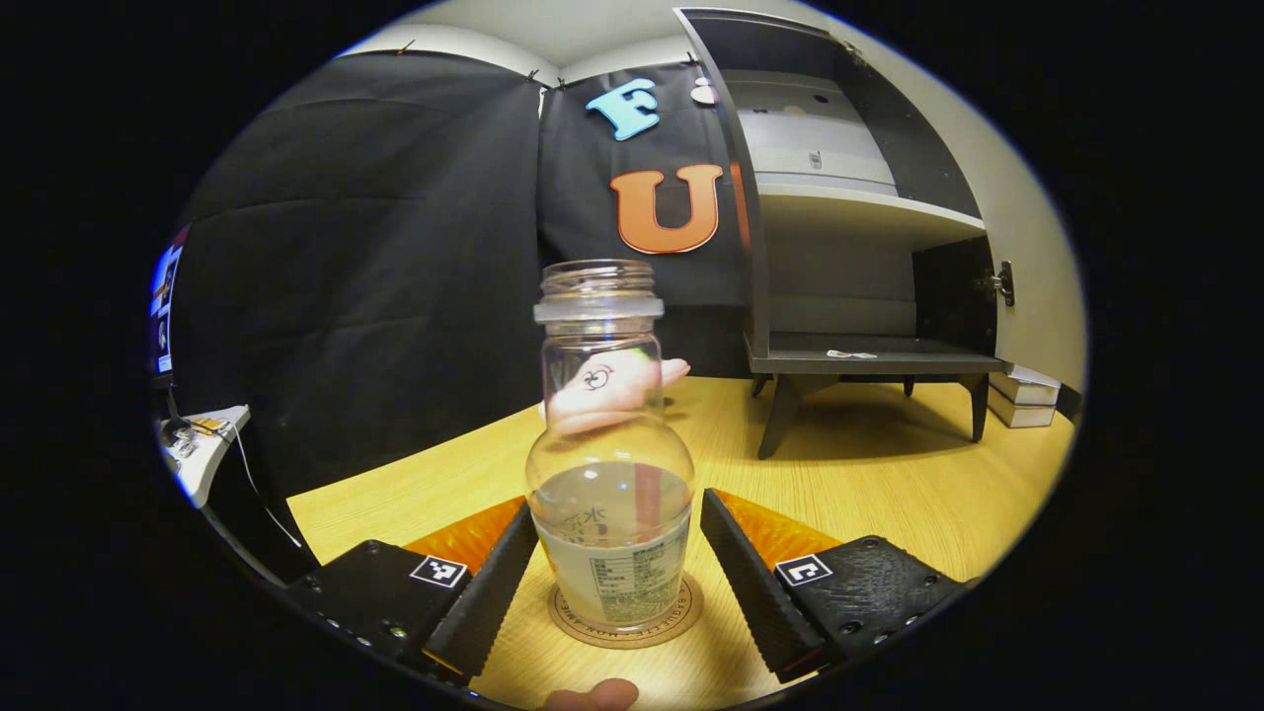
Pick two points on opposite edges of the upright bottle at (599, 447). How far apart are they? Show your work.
Real span ≈ 5.6 cm
Endpoints: (531, 447), (685, 447)
Apparent span = 685 − 531 = 154 px
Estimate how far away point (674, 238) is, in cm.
68.1
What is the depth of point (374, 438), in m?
0.559
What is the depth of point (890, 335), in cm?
42.2
